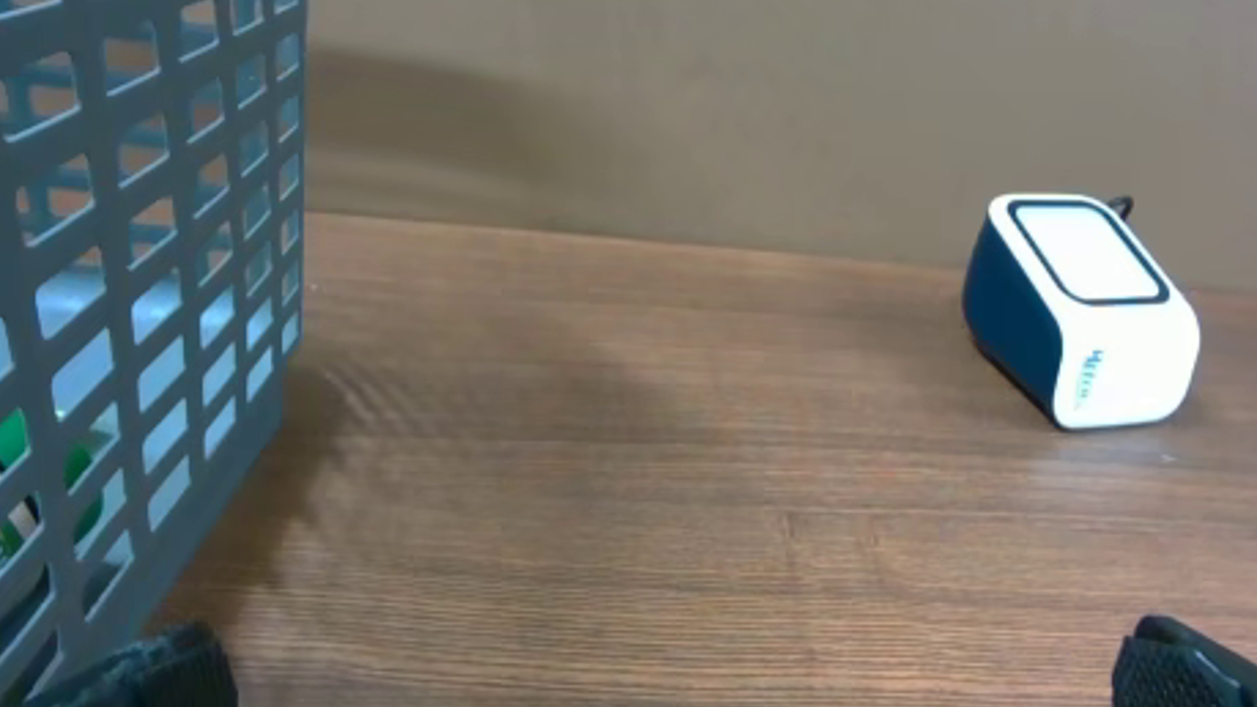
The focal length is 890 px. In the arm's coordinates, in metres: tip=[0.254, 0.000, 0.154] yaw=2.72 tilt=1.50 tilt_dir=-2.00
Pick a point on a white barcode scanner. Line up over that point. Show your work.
White barcode scanner: pixel (1074, 308)
Spot straight below the gripper: below the image
Offset right in the image ≈ 0.216 m
Offset up in the image ≈ 0.340 m
Image right, in the arm's axes = (cos(yaw), sin(yaw)) = (cos(2.72), sin(2.72)) = (-0.912, 0.409)
Image up, in the arm's axes = (-sin(yaw), cos(yaw)) = (-0.409, -0.912)
Move = offset right · image right + offset up · image up = 0.216 · (-0.912, 0.409) + 0.340 · (-0.409, -0.912) = (-0.336, -0.222) m
Goal = tip + move = (0.254, 0.000) + (-0.336, -0.222) = (-0.082, -0.222) m
Length of the move = √((-0.336)² + (-0.222)²) = 0.403 m
Lined up before moving (within 0.02 m)? 0.403 ≥ 0.02, so no
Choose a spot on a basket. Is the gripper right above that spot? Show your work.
Basket: pixel (102, 215)
Spot straight below the gripper: below the image
Offset right in the image ≈ -0.131 m
Offset up in the image ≈ 0.124 m
Image right, in the arm's axes = (cos(yaw), sin(yaw)) = (cos(2.72), sin(2.72)) = (-0.912, 0.409)
Image up, in the arm's axes = (-sin(yaw), cos(yaw)) = (-0.409, -0.912)
Move = offset right · image right + offset up · image up = -0.131 · (-0.912, 0.409) + 0.124 · (-0.409, -0.912) = (0.069, -0.167) m
Goal = tip + move = (0.254, 0.000) + (0.069, -0.167) = (0.323, -0.167) m
Length of the move = √(0.069² + (-0.167)²) = 0.181 m
Lined up (within 0.02 m)? 0.181 ≥ 0.02, so no
